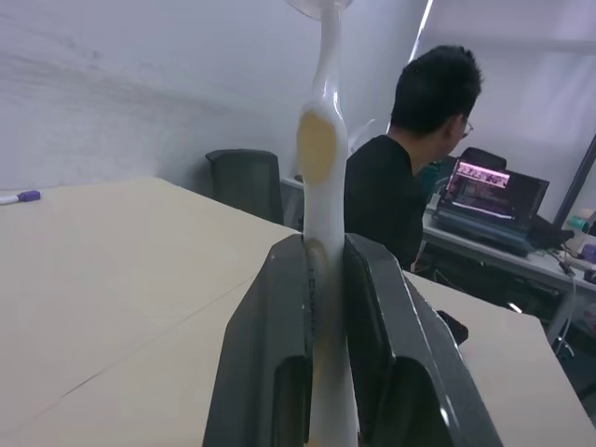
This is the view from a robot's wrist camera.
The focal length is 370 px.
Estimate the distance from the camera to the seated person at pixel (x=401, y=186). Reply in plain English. Depth: 823 mm.
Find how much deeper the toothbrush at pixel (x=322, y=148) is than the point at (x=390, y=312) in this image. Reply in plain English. Around 21 mm deeper.
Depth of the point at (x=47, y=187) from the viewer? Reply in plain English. 629 mm.
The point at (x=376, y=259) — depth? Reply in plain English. Its depth is about 77 mm.
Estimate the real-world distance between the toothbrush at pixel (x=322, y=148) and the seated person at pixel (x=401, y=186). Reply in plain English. About 776 mm, straight-line.
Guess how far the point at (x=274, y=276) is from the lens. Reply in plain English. About 71 mm from the camera.
